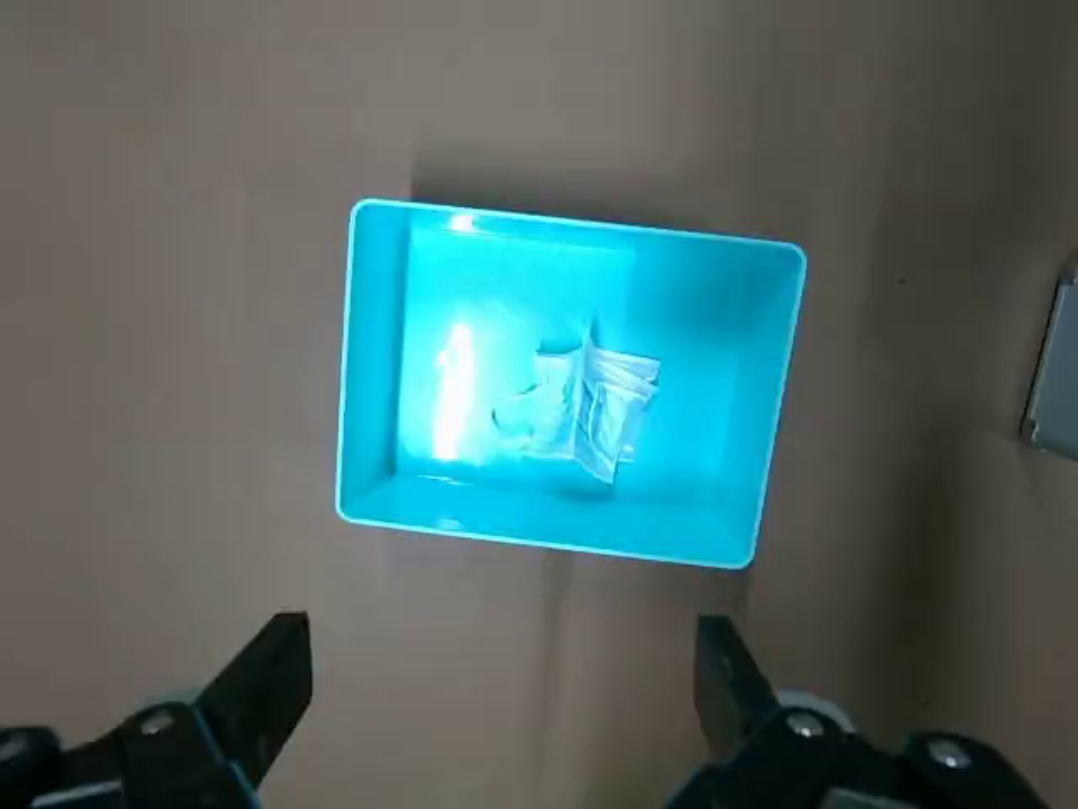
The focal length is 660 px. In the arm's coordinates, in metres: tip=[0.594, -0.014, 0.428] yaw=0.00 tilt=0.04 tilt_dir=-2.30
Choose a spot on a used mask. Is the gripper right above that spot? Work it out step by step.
Used mask: pixel (581, 413)
Where the gripper would land: (555, 393)
Error right in the picture ≈ 0.023 m
Error up in the picture ≈ -0.017 m
Picture right, in the arm's axes = (cos(yaw), sin(yaw)) = (cos(0.00), sin(0.00)) = (1.000, 0.000)
Picture up, in the arm's axes = (-sin(yaw), cos(yaw)) = (0.000, 1.000)
Move = error right × picture right + error up × picture up = 0.023 × (1.000, 0.000) + (-0.017) × (0.000, 1.000) = (0.023, -0.017) m
Goal = tip + move = (0.594, -0.014) + (0.023, -0.017) = (0.617, -0.031) m
Distance to move = √(0.023² + (-0.017)²) = 0.029 m
Lined up (within 0.02 m)? 0.029 ≥ 0.02, so no
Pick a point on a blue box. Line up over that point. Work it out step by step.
Blue box: pixel (539, 525)
Where the gripper would land: (555, 393)
Error right in the picture ≈ -0.011 m
Error up in the picture ≈ -0.099 m
Picture right, in the arm's axes = (cos(yaw), sin(yaw)) = (cos(0.00), sin(0.00)) = (1.000, 0.000)
Picture up, in the arm's axes = (-sin(yaw), cos(yaw)) = (0.000, 1.000)
Move = error right × picture right + error up × picture up = -0.011 × (1.000, 0.000) + (-0.099) × (0.000, 1.000) = (-0.011, -0.099) m
Goal = tip + move = (0.594, -0.014) + (-0.011, -0.099) = (0.583, -0.113) m
Distance to move = √((-0.011)² + (-0.099)²) = 0.100 m
Already lined up (within 0.02 m)? 0.100 ≥ 0.02, so no
